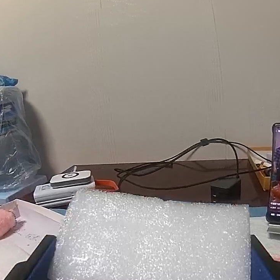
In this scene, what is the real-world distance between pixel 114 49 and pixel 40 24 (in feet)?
1.249

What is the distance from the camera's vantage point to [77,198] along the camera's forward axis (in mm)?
117

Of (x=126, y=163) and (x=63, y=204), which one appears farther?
(x=126, y=163)

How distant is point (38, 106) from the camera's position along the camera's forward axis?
36.92 inches

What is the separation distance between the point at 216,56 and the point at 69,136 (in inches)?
24.36

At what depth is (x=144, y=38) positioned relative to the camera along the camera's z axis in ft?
2.523

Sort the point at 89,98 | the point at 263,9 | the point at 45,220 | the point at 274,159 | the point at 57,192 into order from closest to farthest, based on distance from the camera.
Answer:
the point at 274,159 < the point at 45,220 < the point at 57,192 < the point at 263,9 < the point at 89,98

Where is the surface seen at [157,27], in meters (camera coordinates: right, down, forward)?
(0.054, -0.388, 0.749)

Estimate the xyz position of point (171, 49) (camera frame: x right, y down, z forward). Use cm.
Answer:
(10.2, -30.6, 75.0)

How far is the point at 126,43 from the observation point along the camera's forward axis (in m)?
0.789

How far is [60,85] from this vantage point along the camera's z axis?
89.1 cm

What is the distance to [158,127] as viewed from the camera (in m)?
0.811

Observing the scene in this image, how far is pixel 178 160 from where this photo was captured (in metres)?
0.807

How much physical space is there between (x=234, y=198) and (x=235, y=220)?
1.210 ft

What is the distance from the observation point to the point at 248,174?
0.570 m

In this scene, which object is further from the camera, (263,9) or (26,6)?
(26,6)

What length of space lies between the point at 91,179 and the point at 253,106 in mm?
548
